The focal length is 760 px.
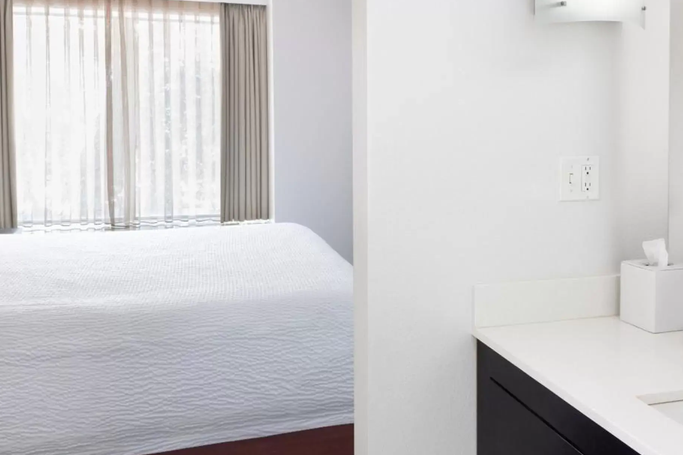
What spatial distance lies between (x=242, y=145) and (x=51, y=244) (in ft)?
7.34

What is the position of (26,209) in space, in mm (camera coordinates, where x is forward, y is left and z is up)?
(5678, 2236, 116)

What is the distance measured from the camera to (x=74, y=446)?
2.45 meters

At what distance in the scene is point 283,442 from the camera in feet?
8.54

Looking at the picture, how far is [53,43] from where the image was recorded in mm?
5717

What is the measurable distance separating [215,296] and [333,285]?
44 cm

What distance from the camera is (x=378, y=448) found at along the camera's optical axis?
1.65 m

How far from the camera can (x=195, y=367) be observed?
2.56 metres

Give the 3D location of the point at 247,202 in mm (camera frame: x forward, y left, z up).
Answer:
(5970, 717, 189)

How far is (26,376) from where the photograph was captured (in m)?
2.45

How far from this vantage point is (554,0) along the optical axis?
1608mm

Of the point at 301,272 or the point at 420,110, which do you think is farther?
the point at 301,272

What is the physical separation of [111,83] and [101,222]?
3.34ft

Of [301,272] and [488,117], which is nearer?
[488,117]

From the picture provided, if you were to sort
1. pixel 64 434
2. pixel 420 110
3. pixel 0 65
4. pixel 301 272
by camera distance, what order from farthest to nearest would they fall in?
1. pixel 0 65
2. pixel 301 272
3. pixel 64 434
4. pixel 420 110

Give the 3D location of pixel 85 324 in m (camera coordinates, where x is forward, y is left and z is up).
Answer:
(2.55, 0.83, -0.32)

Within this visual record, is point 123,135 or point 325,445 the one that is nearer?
point 325,445

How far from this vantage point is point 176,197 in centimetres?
591

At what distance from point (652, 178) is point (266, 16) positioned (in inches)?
182

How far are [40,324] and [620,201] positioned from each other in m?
1.84

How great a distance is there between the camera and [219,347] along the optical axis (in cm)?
259

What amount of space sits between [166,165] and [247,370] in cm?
358

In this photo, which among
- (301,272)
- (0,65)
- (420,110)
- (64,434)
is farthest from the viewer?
(0,65)
